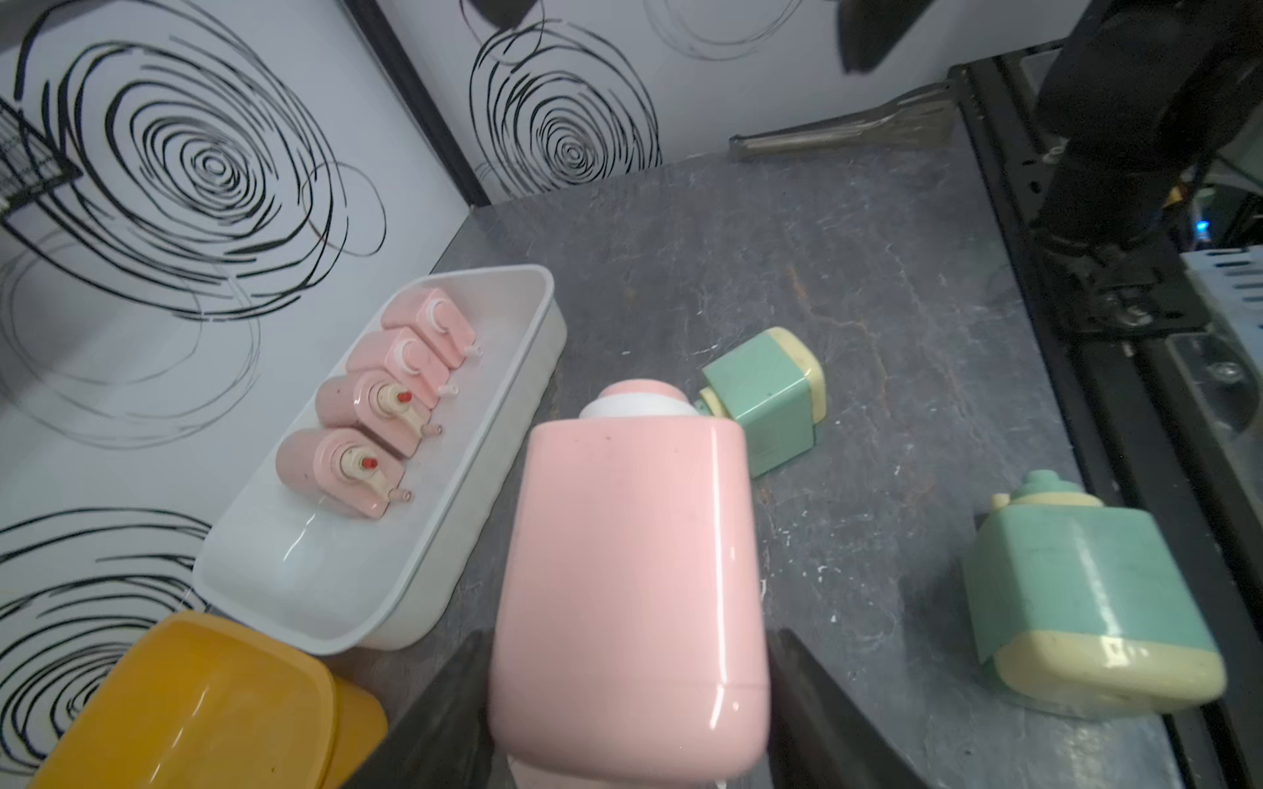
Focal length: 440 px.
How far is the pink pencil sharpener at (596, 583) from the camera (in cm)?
8.7
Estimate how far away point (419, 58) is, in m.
0.673
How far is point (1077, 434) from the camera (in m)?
0.270
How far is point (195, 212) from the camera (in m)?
0.481
